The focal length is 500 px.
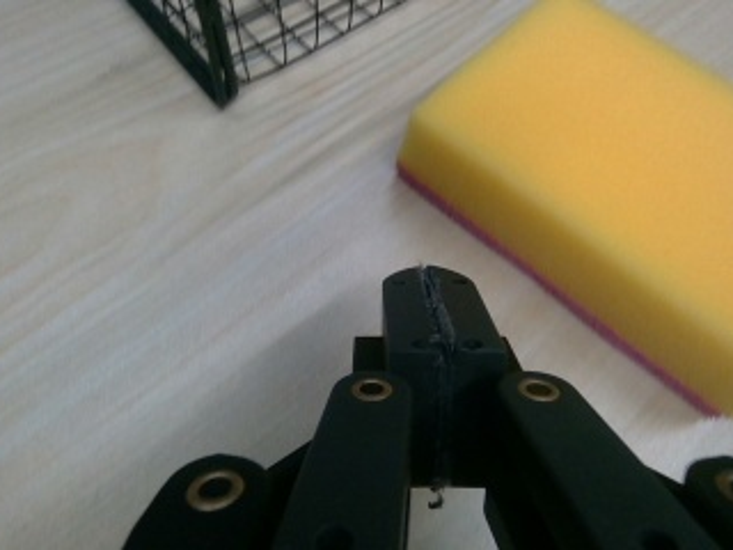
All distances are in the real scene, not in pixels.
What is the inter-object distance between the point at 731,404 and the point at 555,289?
49 mm

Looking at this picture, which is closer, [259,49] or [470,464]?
[470,464]

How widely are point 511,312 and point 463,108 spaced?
0.056 m

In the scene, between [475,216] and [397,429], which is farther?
[475,216]

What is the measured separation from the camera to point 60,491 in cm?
11.7

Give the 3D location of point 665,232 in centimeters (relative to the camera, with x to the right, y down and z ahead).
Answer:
(7.0, -1.0, 11.4)

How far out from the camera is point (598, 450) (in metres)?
0.057

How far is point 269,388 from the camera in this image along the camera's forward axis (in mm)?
127

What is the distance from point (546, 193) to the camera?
0.117 m

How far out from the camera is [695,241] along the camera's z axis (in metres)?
0.114

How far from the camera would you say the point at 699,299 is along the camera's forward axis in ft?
0.356

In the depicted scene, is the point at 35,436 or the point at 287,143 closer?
the point at 35,436

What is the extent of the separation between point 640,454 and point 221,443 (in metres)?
0.105

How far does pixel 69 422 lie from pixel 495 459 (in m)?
0.104

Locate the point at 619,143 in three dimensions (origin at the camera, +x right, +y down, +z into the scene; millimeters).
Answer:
(64, -33, 123)

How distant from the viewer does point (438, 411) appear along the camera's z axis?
0.255 ft

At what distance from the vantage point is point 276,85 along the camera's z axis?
0.162 meters

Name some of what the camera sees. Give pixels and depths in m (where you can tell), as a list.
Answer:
- sponge [651, 216]: 0.115 m
- basket [239, 35]
